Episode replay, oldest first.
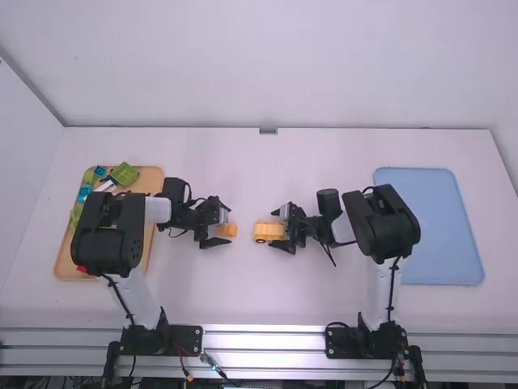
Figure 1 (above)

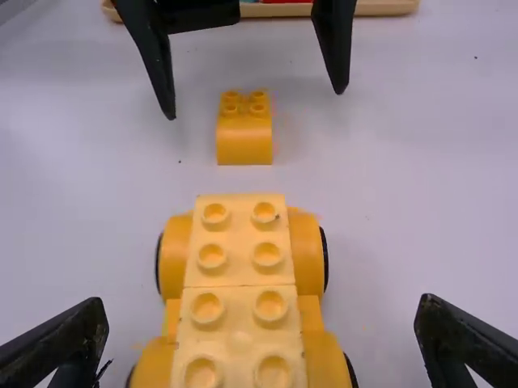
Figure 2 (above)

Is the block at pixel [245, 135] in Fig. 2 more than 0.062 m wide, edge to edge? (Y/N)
N
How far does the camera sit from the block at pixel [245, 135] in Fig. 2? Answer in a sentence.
It's 0.175 m away.
